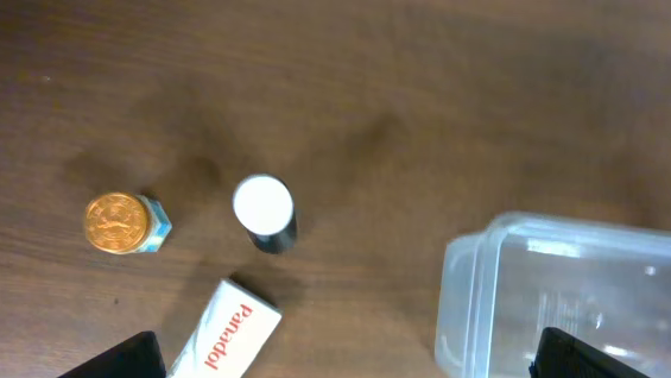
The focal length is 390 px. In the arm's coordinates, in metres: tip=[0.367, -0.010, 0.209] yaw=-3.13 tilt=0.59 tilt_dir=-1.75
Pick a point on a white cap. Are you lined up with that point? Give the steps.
White cap: at (263, 201)
Going straight down, the gripper lands at: (316, 289)
Gap right in the picture ≈ -0.033 m
Gap up in the picture ≈ 0.052 m
Picture right, in the arm's axes = (cos(yaw), sin(yaw)) = (cos(-3.13), sin(-3.13)) = (-1.000, -0.012)
Picture up, in the arm's axes = (-sin(yaw), cos(yaw)) = (0.012, -1.000)
Move = gap right × picture right + gap up × picture up = -0.033 × (-1.000, -0.012) + 0.052 × (0.012, -1.000) = (0.034, -0.052) m
New position = tip + move = (0.367, -0.010) + (0.034, -0.052) = (0.401, -0.062) m
Length of the move = √(0.034² + (-0.052)²) = 0.062 m
Lined up (within 0.02 m)? 0.062 ≥ 0.02, so no
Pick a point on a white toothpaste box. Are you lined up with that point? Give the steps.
White toothpaste box: at (239, 321)
Going straight down, the gripper lands at: (316, 289)
Gap right in the picture ≈ -0.055 m
Gap up in the picture ≈ -0.021 m
Picture right, in the arm's axes = (cos(yaw), sin(yaw)) = (cos(-3.13), sin(-3.13)) = (-1.000, -0.012)
Picture up, in the arm's axes = (-sin(yaw), cos(yaw)) = (0.012, -1.000)
Move = gap right × picture right + gap up × picture up = -0.055 × (-1.000, -0.012) + (-0.021) × (0.012, -1.000) = (0.055, 0.022) m
New position = tip + move = (0.367, -0.010) + (0.055, 0.022) = (0.422, 0.012) m
Length of the move = √(0.055² + 0.022²) = 0.059 m
Lined up (within 0.02 m)? 0.059 ≥ 0.02, so no
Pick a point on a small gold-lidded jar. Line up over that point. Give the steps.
Small gold-lidded jar: at (128, 226)
Going straight down, the gripper lands at: (316, 289)
Gap right in the picture ≈ -0.125 m
Gap up in the picture ≈ 0.042 m
Picture right, in the arm's axes = (cos(yaw), sin(yaw)) = (cos(-3.13), sin(-3.13)) = (-1.000, -0.012)
Picture up, in the arm's axes = (-sin(yaw), cos(yaw)) = (0.012, -1.000)
Move = gap right × picture right + gap up × picture up = -0.125 × (-1.000, -0.012) + 0.042 × (0.012, -1.000) = (0.126, -0.041) m
New position = tip + move = (0.367, -0.010) + (0.126, -0.041) = (0.493, -0.051) m
Length of the move = √(0.126² + (-0.041)²) = 0.133 m
Lined up already (within 0.02 m)? 0.133 ≥ 0.02, so no
